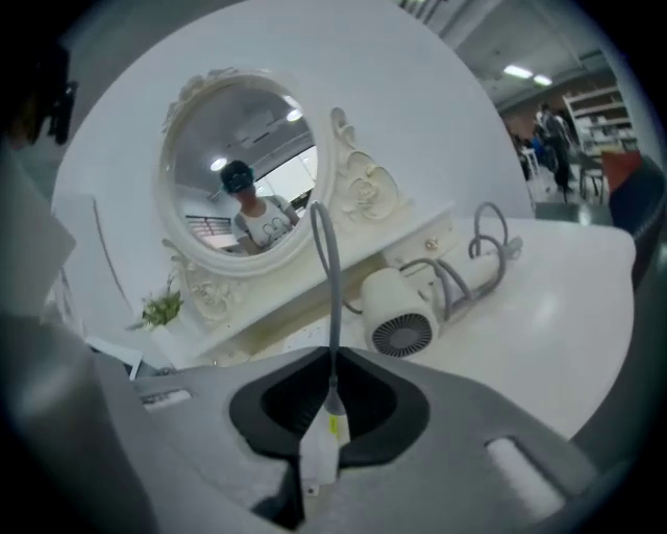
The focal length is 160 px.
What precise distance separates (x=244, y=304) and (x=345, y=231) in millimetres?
339

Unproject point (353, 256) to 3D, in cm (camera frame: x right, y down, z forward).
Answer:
(3.2, -1.8, 27.7)

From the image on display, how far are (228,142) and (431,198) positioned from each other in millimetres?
5877

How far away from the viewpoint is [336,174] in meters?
0.337

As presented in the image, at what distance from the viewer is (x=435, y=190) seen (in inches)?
14.63

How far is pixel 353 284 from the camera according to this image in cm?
39.1

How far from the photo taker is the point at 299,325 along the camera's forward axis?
0.360m

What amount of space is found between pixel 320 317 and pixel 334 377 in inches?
9.79

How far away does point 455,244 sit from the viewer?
0.274 meters

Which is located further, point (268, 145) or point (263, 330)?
point (268, 145)

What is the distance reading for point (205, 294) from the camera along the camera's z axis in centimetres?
36.8

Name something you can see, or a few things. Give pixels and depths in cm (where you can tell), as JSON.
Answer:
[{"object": "cream hair dryer", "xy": [401, 313], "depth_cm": 12.6}, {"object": "plug", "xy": [319, 454]}]

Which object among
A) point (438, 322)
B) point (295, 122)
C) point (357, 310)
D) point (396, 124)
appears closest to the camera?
point (438, 322)

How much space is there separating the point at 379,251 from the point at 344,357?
0.732ft

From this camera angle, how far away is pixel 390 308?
13.4 cm

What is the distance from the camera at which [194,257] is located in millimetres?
349

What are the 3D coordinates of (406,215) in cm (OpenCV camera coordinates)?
(18.0, -13.0, 37.0)

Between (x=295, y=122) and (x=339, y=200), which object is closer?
(x=339, y=200)
